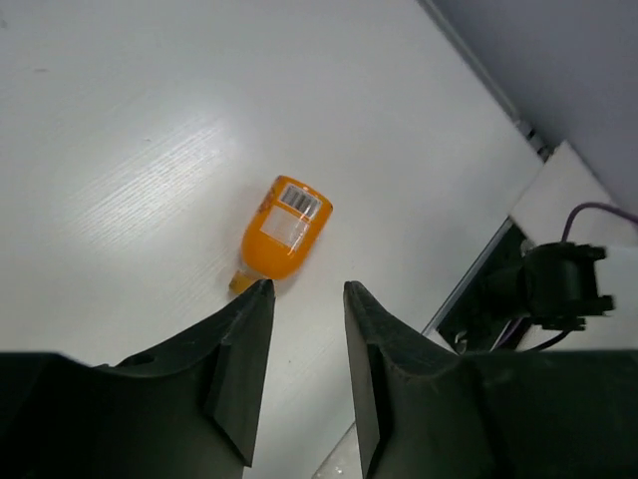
Question: Give the distance from the end effector fingertips to the orange bottle at [284, 230].
Answer: The gap is 203mm.

